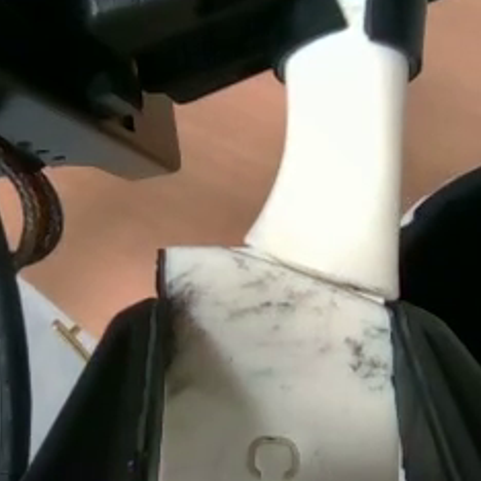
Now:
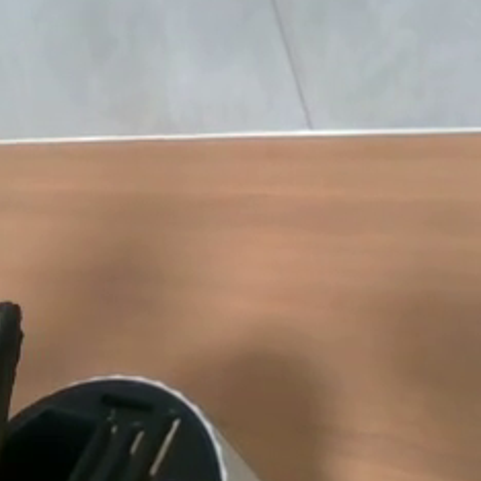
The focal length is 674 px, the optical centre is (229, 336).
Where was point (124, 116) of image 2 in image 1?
out of view
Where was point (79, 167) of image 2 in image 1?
out of view
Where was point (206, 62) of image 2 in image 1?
out of view
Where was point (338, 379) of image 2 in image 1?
out of view
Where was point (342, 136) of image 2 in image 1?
out of view
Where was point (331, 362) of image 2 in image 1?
out of view
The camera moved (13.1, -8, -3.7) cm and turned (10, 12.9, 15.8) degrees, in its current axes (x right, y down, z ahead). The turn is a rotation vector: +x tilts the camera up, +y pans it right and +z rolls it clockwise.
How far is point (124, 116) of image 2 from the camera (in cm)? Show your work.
Same point in image 1: out of view, so can't triangulate
Depth by eye ≈ 74.9 cm
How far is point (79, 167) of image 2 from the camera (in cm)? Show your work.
Same point in image 1: out of view, so can't triangulate
Depth by eye ≈ 85.1 cm
